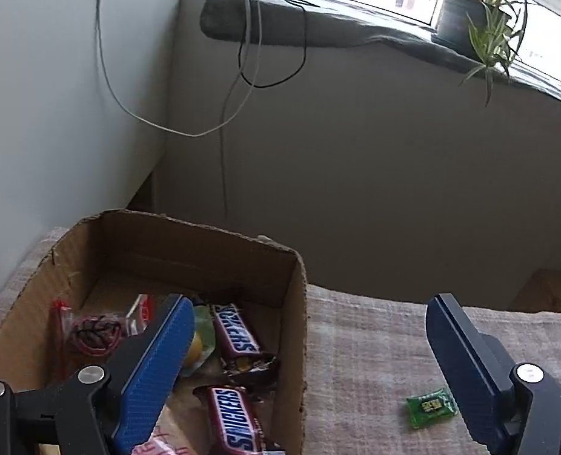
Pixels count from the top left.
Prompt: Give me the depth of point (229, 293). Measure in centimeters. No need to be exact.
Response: 28 centimeters

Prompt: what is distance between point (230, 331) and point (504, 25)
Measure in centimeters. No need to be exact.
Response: 58 centimeters

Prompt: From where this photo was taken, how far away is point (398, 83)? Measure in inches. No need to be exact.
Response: 23 inches

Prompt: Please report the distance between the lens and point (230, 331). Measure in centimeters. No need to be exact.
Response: 25 centimeters

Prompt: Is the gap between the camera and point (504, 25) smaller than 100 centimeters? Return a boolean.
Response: true

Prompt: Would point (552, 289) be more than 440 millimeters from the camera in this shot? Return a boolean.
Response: true

